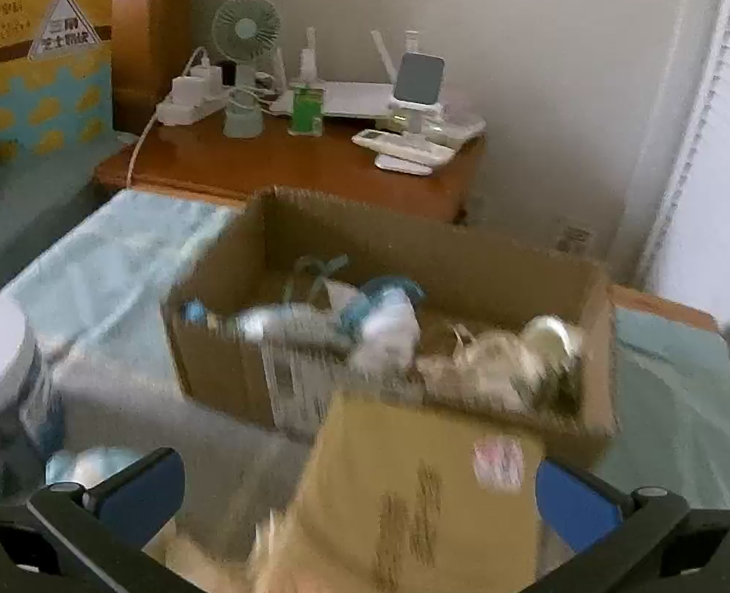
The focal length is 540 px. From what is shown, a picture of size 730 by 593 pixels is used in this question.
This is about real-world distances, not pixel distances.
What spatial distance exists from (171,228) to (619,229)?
782mm

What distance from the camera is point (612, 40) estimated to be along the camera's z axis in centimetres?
75.0

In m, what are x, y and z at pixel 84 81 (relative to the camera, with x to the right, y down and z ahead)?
(-0.437, -0.345, 0.733)

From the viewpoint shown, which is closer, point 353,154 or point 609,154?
point 353,154

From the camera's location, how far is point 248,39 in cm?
70.7

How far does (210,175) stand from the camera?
66.2 cm

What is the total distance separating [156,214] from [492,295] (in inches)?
11.84

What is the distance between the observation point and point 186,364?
273mm

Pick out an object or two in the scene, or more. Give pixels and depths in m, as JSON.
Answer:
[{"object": "closed tan carton", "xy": [423, 508], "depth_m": 0.187}, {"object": "open box", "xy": [401, 295], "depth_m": 0.315}, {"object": "cabinet", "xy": [307, 164], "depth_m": 0.704}]

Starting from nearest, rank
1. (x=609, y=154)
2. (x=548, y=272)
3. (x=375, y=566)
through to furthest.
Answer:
(x=375, y=566), (x=548, y=272), (x=609, y=154)

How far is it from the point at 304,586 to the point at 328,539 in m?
0.020

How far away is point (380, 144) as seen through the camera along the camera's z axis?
713mm

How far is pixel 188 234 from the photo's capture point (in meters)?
0.439

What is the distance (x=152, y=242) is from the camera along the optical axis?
16.81 inches

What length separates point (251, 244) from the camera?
34.7cm

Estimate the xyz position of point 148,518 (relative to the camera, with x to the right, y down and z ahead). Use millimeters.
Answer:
(-48, 48, 107)

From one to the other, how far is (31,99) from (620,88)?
36.54 inches

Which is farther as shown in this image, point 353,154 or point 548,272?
point 353,154
